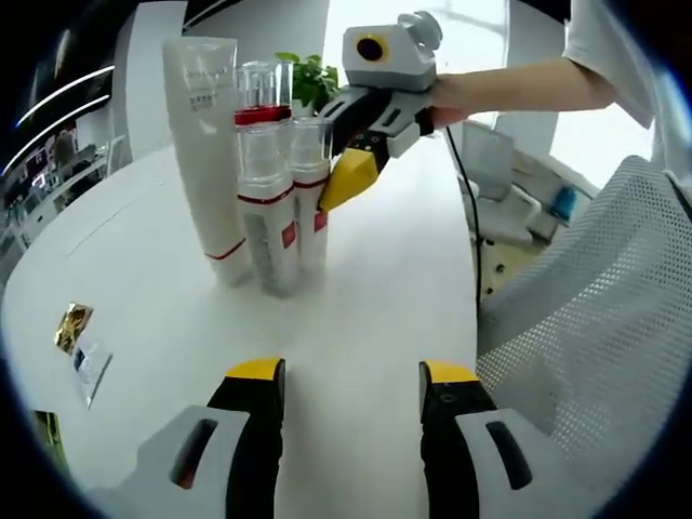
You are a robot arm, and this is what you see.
Q: I'd like the distance from the camera to point (273, 257). Reply in plain English.
A: Its depth is about 14.5 cm.
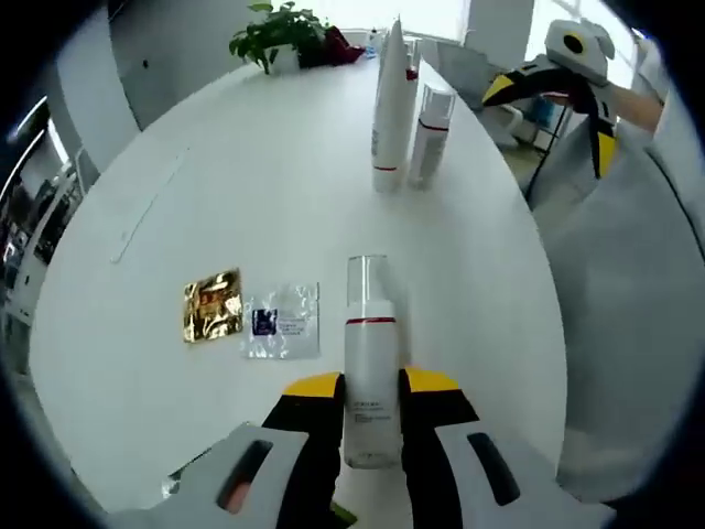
Q: I'd like the distance from the camera to point (430, 79). Reply in plain English.
A: Its depth is about 58.3 cm.
